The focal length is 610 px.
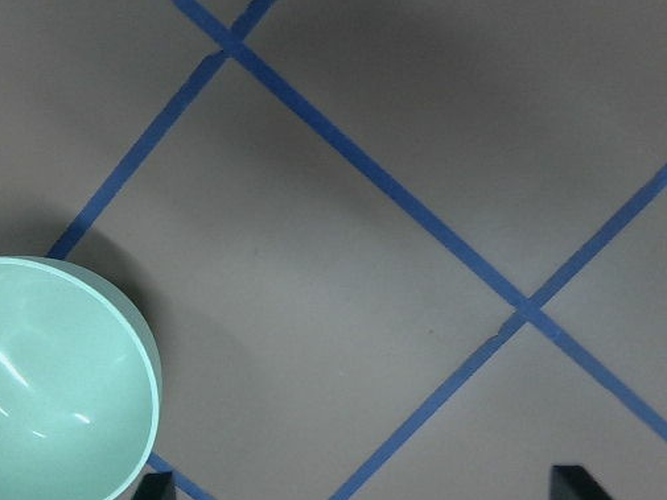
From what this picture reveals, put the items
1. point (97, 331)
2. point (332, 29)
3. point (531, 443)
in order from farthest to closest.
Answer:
point (531, 443), point (97, 331), point (332, 29)

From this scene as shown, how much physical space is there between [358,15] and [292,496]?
0.297m

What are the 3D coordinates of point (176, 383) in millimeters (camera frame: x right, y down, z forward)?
(-99, 84, 379)

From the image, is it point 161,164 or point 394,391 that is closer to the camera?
point 161,164

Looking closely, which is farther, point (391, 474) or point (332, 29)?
point (391, 474)

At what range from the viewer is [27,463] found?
351 mm

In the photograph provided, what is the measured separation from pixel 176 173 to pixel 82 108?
6.4cm

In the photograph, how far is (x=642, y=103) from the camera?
13.80 inches

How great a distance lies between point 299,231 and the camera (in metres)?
0.361

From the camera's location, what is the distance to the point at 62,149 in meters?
0.351

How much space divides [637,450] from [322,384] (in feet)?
0.664

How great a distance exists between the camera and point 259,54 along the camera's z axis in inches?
13.47

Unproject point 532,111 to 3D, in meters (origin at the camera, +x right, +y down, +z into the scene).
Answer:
(0.112, -0.078, 0.350)

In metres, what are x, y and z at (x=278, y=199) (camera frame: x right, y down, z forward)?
(-0.033, -0.029, 0.358)

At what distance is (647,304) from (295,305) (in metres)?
0.211

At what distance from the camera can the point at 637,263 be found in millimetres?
368

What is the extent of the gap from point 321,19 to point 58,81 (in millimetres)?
152

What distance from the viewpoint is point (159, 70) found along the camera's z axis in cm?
34.3

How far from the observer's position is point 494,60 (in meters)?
0.345

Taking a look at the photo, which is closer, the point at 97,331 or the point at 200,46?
the point at 200,46

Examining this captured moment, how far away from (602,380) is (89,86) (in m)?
0.351

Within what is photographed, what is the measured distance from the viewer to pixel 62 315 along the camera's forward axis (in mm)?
361

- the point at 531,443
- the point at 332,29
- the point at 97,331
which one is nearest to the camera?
the point at 332,29
